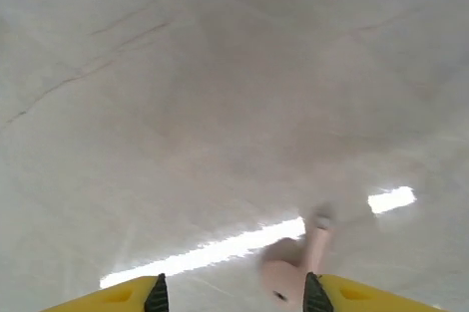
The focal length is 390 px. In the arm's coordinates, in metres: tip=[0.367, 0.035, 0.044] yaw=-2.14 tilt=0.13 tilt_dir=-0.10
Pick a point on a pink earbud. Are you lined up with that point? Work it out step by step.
Pink earbud: at (295, 269)
Spot straight below the gripper: (240, 220)
Offset right in the picture ≈ 0.018 m
Offset up in the picture ≈ -0.019 m
Picture right, in the arm's axes = (cos(yaw), sin(yaw)) = (cos(-2.14), sin(-2.14)) = (-0.539, -0.842)
Picture up, in the arm's axes = (-sin(yaw), cos(yaw)) = (0.842, -0.539)
Move = offset right × picture right + offset up × picture up = 0.018 × (-0.539, -0.842) + (-0.019) × (0.842, -0.539) = (-0.026, -0.005) m
New position = tip + move = (0.367, 0.035) + (-0.026, -0.005) = (0.341, 0.030) m
Distance to move = √((-0.026)² + (-0.005)²) = 0.026 m
Lined up (within 0.02 m)? 0.026 ≥ 0.02, so no
